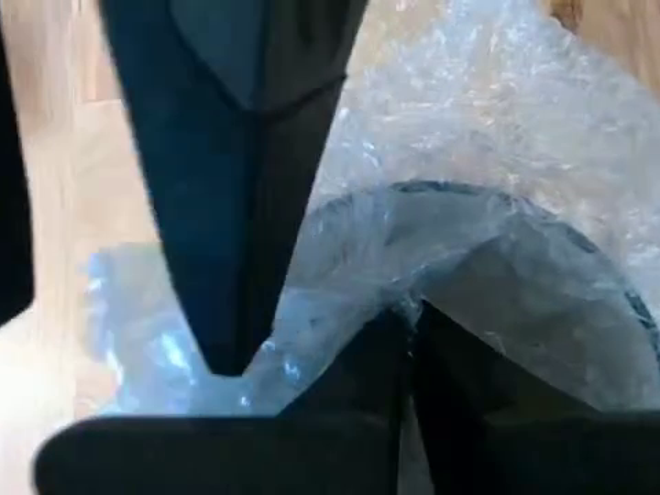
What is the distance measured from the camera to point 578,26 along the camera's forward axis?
0.181 metres

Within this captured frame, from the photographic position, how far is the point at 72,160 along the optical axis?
212mm

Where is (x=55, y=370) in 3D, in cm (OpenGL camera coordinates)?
(-11.3, -5.1, -19.1)

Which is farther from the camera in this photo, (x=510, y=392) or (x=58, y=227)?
(x=58, y=227)

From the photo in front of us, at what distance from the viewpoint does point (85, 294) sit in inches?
7.75

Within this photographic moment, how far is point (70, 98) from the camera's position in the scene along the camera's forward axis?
216 millimetres

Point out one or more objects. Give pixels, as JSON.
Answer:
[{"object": "bubble wrap", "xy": [398, 294]}]

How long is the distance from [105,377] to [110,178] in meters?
0.087

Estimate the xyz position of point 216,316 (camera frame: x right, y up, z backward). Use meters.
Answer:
(-0.017, -0.010, -0.068)

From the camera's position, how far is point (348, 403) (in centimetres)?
5.9

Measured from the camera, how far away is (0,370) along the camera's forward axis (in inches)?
7.65

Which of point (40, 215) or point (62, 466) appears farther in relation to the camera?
point (40, 215)

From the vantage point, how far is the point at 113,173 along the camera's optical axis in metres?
0.208

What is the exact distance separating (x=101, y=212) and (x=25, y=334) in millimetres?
59

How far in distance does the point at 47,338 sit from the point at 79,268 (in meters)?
0.031

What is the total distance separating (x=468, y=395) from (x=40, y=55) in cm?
25.2

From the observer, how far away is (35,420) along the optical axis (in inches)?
7.43

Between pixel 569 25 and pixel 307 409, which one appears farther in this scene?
pixel 569 25
